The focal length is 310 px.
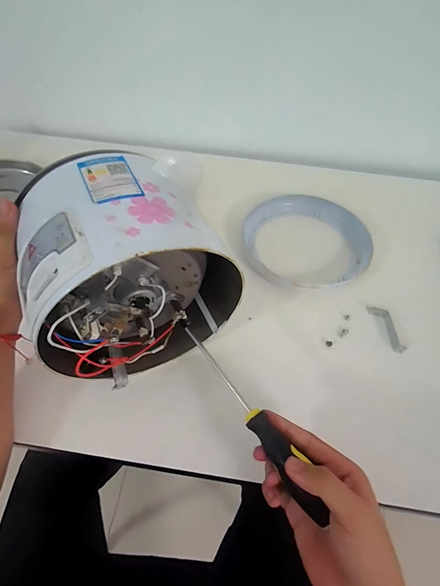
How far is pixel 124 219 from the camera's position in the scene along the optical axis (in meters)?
0.26

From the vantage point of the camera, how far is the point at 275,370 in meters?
0.41

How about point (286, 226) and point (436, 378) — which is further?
point (286, 226)

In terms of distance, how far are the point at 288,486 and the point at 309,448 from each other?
3.7 cm

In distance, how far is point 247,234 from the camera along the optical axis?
0.54 meters

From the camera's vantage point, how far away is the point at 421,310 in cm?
44.8

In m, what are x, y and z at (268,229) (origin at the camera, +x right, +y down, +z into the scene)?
(0.084, -0.112, 0.546)

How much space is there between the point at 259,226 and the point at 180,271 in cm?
26.2

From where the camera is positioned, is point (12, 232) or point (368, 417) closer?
point (12, 232)

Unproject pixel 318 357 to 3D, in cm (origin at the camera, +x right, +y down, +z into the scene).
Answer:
(13.1, 8.7, 41.8)

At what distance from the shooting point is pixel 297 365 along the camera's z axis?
416mm

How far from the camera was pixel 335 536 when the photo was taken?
236mm

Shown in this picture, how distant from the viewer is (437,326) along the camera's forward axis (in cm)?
43.3

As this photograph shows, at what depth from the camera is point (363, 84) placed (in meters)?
0.72

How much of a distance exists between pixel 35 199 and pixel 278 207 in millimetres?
382

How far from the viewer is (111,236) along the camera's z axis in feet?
0.79

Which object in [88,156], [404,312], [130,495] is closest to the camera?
[88,156]

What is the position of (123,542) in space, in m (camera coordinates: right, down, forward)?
(-0.263, 0.681, 0.853)

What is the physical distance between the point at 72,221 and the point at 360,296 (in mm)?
395

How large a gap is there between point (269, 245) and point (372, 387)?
10.55 inches

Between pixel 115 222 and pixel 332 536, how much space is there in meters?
0.30

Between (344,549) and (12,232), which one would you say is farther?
(12,232)

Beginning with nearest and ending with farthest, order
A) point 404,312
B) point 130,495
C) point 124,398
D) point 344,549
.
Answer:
point 344,549 → point 124,398 → point 404,312 → point 130,495
